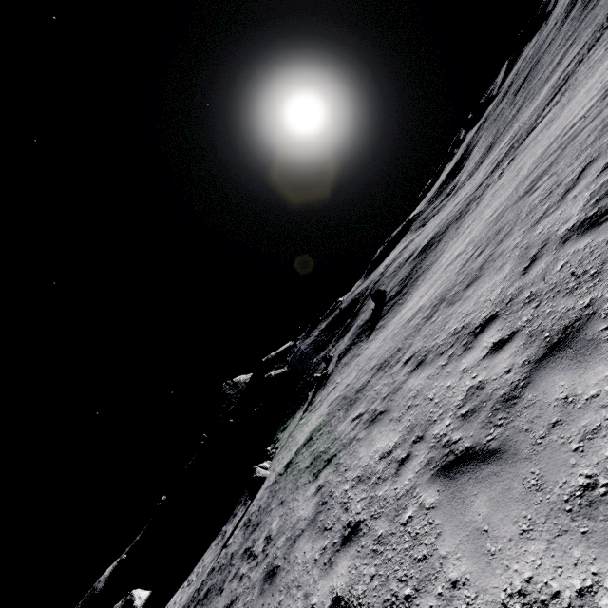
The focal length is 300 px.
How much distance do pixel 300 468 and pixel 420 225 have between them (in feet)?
161

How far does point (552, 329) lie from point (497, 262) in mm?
4196

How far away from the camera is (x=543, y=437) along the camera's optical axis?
2.73 meters

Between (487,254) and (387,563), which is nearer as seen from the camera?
(387,563)

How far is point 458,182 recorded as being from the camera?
4816cm

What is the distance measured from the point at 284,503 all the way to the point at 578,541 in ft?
32.8

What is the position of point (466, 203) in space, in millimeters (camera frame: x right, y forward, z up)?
(12695, 23688, 7809)

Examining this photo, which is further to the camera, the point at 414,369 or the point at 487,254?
the point at 487,254

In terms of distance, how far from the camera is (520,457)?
2.81 metres

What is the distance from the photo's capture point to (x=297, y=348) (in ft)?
204

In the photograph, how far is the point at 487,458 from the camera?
10.4 ft

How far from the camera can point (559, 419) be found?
2.71m

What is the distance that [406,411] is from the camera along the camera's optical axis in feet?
19.8

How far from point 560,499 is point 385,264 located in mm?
51054

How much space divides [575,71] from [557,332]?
2569 cm

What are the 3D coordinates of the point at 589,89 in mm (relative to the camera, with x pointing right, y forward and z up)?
(11665, 12422, 8754)

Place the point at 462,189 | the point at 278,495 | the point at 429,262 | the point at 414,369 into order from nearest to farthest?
the point at 414,369, the point at 278,495, the point at 429,262, the point at 462,189

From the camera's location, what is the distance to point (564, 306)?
12.3 feet

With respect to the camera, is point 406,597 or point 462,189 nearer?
point 406,597

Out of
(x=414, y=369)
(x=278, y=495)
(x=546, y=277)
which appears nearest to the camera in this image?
(x=546, y=277)

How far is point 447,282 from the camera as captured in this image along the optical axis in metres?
10.8

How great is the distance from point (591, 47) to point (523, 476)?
97.5 feet

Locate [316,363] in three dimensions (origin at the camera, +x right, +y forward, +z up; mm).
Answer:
(1860, 44094, -8612)
